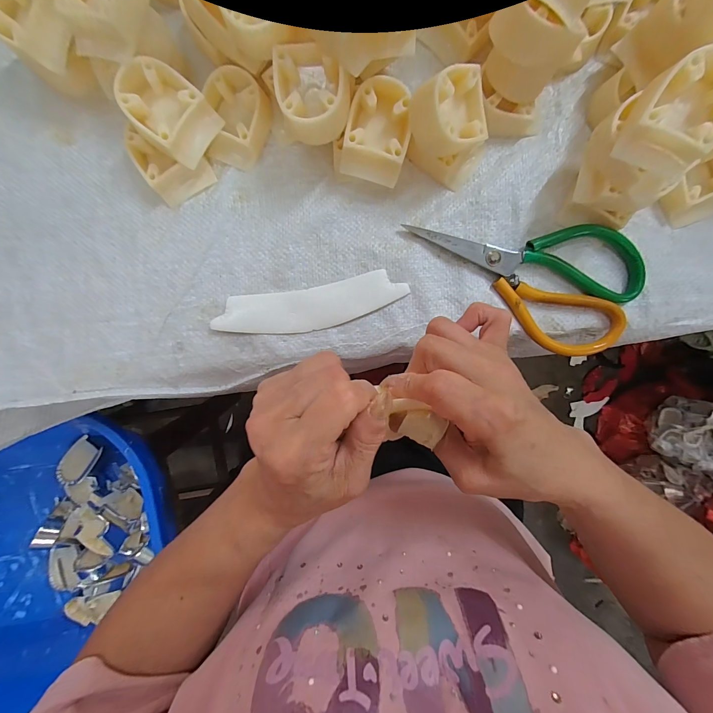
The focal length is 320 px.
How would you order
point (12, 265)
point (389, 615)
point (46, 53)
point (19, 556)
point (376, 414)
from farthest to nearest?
point (19, 556) > point (12, 265) > point (46, 53) > point (389, 615) > point (376, 414)

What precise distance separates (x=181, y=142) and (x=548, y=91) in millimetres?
293

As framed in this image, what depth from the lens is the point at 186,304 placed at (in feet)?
0.855

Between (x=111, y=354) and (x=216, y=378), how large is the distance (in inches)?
3.23

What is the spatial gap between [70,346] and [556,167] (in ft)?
1.374

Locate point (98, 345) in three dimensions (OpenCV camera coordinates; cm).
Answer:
(-20.8, -0.9, 25.7)

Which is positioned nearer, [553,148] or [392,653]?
[392,653]

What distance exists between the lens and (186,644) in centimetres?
19.4

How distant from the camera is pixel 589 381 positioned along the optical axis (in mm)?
977

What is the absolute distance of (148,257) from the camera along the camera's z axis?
25.9cm

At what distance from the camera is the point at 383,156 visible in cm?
23.3

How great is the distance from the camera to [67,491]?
0.489 metres

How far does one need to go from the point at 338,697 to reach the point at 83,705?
148mm

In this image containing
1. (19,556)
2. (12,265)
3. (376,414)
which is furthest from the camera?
(19,556)

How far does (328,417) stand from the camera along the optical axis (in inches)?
5.60

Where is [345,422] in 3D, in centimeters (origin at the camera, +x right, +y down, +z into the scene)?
(-0.5, 3.0, 14.6)

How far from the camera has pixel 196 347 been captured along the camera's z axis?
0.262m

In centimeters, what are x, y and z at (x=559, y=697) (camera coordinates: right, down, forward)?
(9.2, 15.4, 14.5)

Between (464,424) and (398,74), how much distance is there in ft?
0.937

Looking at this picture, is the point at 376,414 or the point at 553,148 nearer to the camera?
the point at 376,414

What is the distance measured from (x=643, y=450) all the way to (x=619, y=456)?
2.67 inches

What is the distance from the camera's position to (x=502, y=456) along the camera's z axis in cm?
15.8

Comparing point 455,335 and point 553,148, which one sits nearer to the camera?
point 455,335
